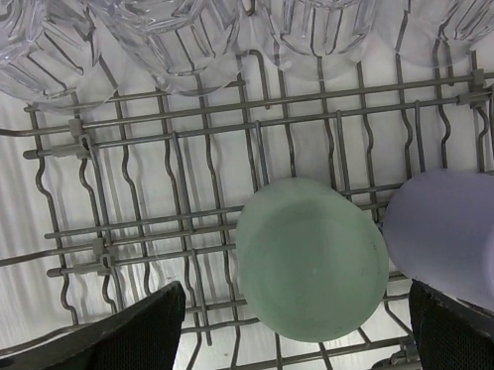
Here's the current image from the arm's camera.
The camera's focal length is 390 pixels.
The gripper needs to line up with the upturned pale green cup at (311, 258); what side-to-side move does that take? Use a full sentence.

The left/right displacement of the upturned pale green cup at (311, 258) relative to the tool tip is 7 mm right.

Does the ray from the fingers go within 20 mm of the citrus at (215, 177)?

I can't spot any citrus.

